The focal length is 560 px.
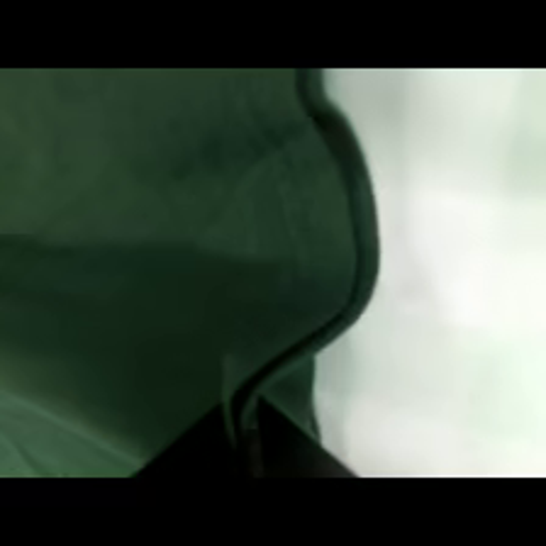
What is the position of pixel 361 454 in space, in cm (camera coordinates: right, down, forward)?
(5.2, 6.2, 23.1)

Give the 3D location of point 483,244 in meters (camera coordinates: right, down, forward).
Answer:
(0.070, -0.017, 0.159)

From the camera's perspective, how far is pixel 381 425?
0.22 m

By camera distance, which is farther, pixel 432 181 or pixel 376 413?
pixel 376 413

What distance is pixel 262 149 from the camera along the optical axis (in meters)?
0.18

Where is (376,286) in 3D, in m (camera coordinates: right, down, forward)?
(0.046, -0.006, 0.183)

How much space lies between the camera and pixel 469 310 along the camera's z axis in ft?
0.56

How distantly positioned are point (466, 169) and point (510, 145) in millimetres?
12

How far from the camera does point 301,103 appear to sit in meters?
0.16

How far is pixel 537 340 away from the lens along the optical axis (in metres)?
0.17

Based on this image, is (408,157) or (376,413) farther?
(376,413)

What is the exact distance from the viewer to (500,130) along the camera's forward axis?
141mm

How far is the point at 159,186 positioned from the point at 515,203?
11.4cm

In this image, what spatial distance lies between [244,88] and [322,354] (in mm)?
99

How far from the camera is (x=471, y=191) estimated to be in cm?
15.2

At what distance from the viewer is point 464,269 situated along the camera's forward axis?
166mm

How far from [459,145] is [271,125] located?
5.4 cm

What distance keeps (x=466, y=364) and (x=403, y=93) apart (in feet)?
0.29

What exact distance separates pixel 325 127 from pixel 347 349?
0.08 m

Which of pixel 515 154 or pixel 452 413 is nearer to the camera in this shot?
pixel 515 154

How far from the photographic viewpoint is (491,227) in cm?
15.5
